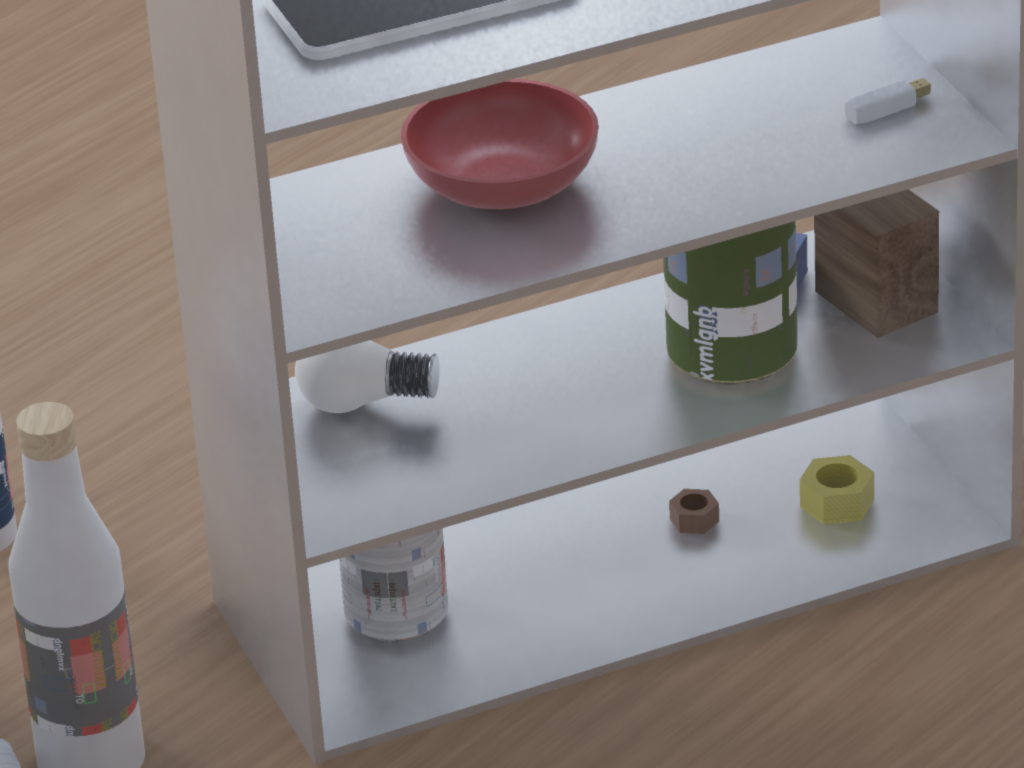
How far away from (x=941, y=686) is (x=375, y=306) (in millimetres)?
404

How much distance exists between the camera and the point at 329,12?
7.430ft

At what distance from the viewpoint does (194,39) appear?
2239mm

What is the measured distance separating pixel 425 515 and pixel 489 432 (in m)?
0.082

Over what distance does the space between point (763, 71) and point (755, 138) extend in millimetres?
72

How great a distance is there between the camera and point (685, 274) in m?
2.415

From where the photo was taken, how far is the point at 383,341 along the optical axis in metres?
2.752

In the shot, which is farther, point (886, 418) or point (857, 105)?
point (886, 418)

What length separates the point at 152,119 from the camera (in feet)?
9.803

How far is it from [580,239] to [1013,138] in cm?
25.0

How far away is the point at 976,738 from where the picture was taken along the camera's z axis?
2404mm

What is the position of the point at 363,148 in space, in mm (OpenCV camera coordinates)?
(-100, -158, 2943)

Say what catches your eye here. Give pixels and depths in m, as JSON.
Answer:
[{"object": "bulb", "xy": [365, 376], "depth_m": 2.420}]

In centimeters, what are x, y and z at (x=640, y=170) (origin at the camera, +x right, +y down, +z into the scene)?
(7.0, -11.7, 238.9)

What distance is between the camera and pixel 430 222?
2.357 m

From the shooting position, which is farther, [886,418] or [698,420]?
[886,418]

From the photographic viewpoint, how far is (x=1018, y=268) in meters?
2.433

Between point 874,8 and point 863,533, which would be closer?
point 863,533
